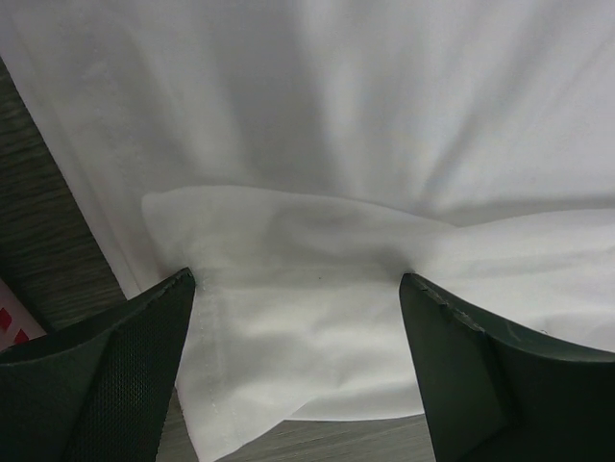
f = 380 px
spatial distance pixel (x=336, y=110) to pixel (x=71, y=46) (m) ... 0.08
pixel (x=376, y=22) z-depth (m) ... 0.11
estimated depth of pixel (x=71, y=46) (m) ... 0.11
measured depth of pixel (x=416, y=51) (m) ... 0.12
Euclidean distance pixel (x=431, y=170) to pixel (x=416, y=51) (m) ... 0.04
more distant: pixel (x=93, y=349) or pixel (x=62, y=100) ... pixel (x=62, y=100)
